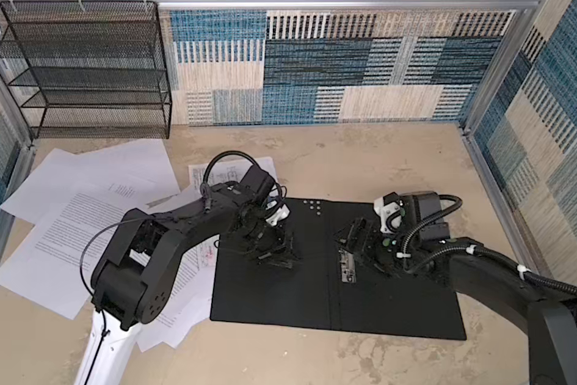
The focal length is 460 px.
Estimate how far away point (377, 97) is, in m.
1.214
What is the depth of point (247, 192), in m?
0.857
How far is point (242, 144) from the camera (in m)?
1.210
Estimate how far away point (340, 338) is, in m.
0.883
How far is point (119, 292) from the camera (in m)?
0.595
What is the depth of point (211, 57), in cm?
111.2
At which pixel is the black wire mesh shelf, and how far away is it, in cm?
(75, 69), 112.7 cm
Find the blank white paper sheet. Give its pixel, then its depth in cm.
(60, 172), 115.9 cm
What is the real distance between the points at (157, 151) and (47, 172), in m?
0.276
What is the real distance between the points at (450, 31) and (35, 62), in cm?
97.8
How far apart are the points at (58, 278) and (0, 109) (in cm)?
73.6
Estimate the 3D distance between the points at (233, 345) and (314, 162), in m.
0.500
